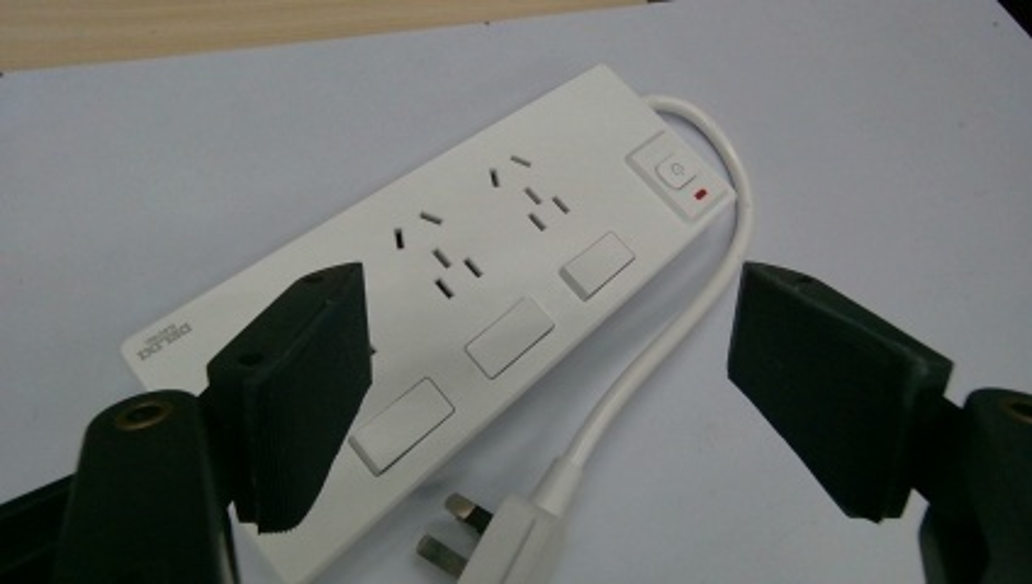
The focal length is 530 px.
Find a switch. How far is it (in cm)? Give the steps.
Location: (402, 424)
Opposite edges: (361, 459), (439, 393)
Apparent size = √((439 - 361)² + (459 - 393)²) = 102 px
Actual size ≈ 2.9 cm
Distance from the camera = focal length · actual size / apparent size = 530 · 2.9 / 102 = 15.1 cm
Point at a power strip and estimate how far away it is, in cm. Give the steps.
Location: (517, 237)
Opposite edges: (353, 208), (518, 396)
Apparent size = √((518 - 353)² + (396 - 208)²) = 250 px
Actual size ≈ 8.4 cm
Distance from the camera = focal length · actual size / apparent size = 530 · 8.4 / 250 = 17.8 cm
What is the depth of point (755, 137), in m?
0.27
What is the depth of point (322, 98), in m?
0.23
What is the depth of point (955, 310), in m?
0.25
